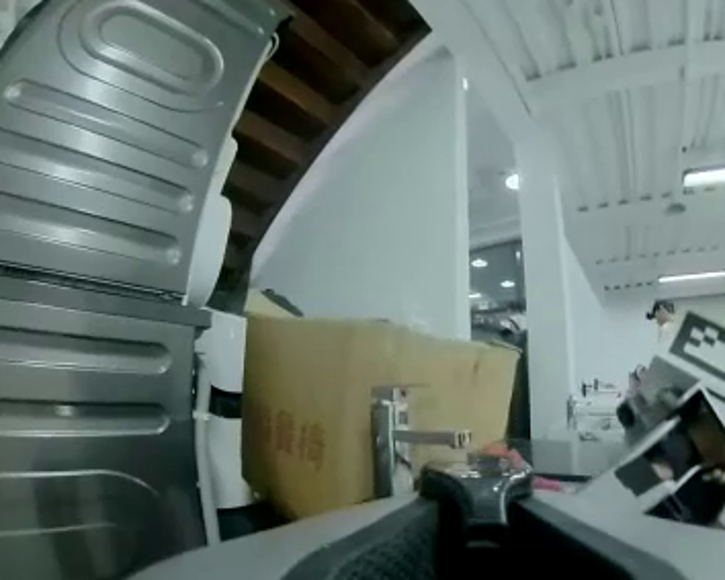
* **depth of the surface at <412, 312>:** 3.9 feet.
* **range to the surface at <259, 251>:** 8.0 feet.
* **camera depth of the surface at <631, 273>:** 11.1 feet.
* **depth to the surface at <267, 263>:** 7.5 feet.
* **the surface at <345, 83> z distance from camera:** 5.3 feet.
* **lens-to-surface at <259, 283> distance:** 7.6 feet.
